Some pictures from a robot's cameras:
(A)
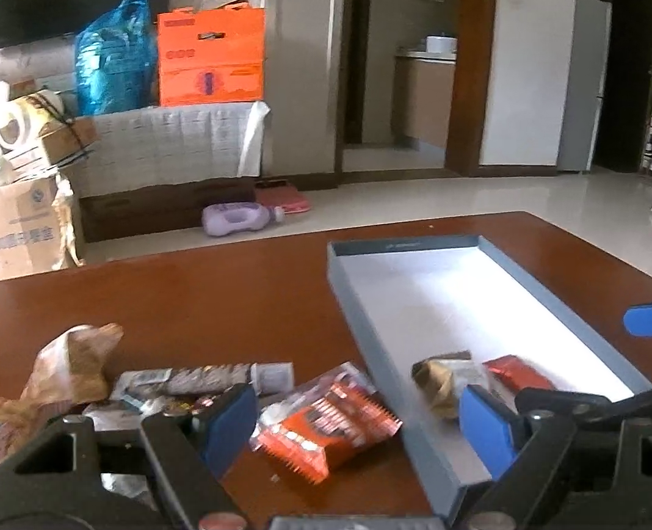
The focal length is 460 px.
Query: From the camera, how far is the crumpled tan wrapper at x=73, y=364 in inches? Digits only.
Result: 11.1
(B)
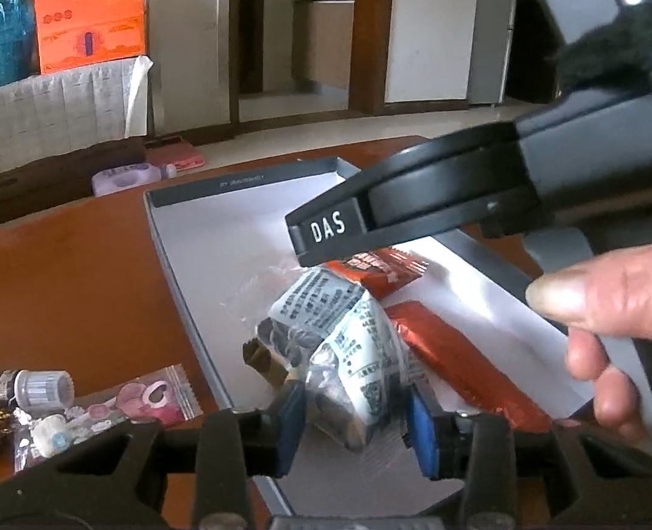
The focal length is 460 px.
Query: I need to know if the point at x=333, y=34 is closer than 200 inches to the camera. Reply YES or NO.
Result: YES
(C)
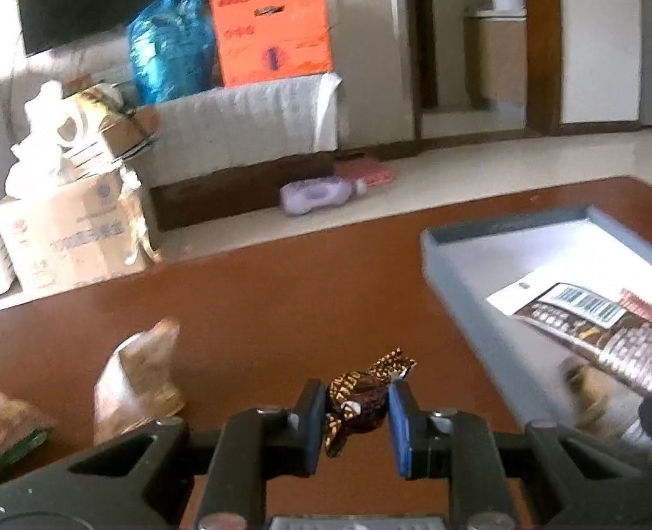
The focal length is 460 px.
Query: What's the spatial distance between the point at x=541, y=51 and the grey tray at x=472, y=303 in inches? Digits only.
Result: 108.0
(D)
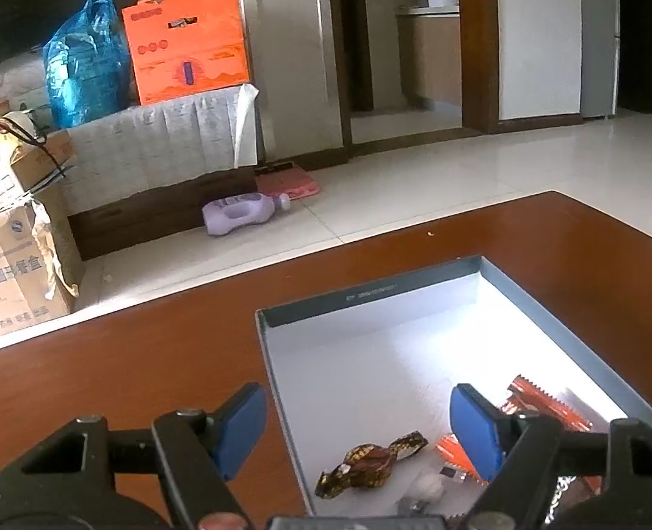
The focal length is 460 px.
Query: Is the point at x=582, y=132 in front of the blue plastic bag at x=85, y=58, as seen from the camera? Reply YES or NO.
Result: NO
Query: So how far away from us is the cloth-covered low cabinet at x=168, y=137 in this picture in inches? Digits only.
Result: 59.8
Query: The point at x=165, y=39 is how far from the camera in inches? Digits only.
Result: 54.0
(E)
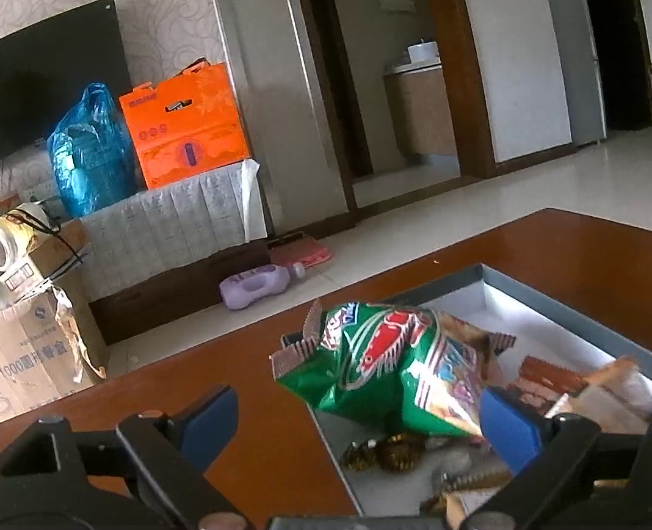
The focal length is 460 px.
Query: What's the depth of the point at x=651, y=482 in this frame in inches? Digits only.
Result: 2.3
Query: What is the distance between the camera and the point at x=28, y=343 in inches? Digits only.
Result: 45.6
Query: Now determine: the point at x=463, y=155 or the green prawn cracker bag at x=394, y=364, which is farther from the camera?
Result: point at x=463, y=155
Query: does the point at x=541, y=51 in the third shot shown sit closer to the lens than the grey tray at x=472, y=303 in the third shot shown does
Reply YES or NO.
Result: NO
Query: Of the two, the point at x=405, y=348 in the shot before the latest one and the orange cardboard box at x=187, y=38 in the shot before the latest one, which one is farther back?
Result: orange cardboard box at x=187, y=38 in the shot before the latest one
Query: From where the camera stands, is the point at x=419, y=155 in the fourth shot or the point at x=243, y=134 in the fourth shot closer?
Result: point at x=243, y=134 in the fourth shot
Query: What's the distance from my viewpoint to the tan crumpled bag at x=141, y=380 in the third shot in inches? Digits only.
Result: 10.0
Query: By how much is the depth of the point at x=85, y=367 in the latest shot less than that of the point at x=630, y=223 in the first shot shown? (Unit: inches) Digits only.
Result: 42.7
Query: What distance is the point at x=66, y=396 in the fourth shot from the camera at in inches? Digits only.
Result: 11.9
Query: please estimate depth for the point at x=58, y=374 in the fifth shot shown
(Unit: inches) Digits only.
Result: 47.9
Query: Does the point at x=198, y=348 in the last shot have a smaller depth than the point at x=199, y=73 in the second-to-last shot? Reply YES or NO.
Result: YES
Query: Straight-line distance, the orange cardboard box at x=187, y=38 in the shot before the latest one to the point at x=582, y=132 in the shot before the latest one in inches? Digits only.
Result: 99.4
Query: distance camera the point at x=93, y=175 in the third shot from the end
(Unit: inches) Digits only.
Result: 48.3
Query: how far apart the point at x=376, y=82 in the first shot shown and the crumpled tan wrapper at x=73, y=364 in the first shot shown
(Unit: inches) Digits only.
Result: 147.0
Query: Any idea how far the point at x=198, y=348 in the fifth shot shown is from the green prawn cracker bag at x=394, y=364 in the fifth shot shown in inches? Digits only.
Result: 10.1
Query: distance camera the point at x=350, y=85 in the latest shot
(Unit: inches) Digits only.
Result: 136.0
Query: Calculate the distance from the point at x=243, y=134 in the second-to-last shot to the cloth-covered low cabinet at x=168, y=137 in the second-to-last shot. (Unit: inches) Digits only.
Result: 10.6
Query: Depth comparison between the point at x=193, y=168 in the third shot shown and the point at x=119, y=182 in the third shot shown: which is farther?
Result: point at x=193, y=168 in the third shot shown
